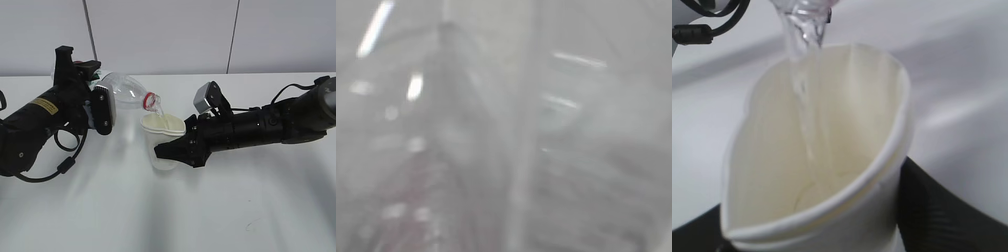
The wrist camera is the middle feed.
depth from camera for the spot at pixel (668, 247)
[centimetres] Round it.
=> About 32 cm.
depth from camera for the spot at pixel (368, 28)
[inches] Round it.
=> Around 13 in.
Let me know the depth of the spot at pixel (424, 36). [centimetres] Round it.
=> Approximately 35 cm.
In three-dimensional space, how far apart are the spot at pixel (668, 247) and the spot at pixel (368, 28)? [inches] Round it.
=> 10 in or so.
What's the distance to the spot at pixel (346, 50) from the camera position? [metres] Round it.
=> That's 0.34 m.
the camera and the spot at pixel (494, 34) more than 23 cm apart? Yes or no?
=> yes
